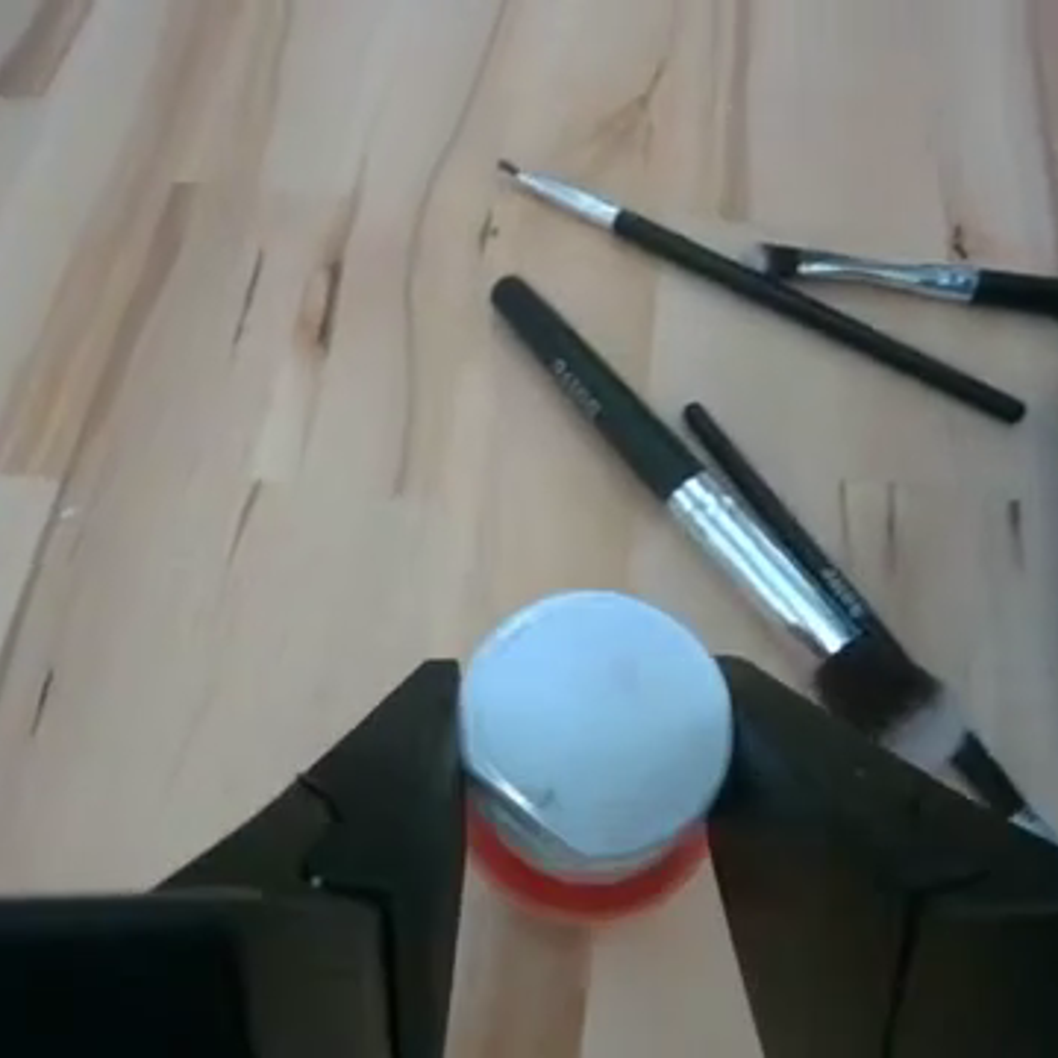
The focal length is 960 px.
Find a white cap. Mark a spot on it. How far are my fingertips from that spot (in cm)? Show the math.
Where the fingertips would meet: pixel (590, 704), depth ≈ 11.0 cm
White cap: pixel (592, 695), depth ≈ 9.1 cm
Ahead = object depth - fingertip depth = 9.1 - 11.0 = -1.9 cm
Right of the fingertips ≈ -0.1 cm
Down from the fingertips ≈ -0.4 cm
Total distance = √(ahead² + right² + down²) = √((-1.9)² + (-0.1)² + (-0.4)²) = 1.9 cm
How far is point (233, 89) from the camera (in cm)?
26.8
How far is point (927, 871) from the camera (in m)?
0.061
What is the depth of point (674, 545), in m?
0.206
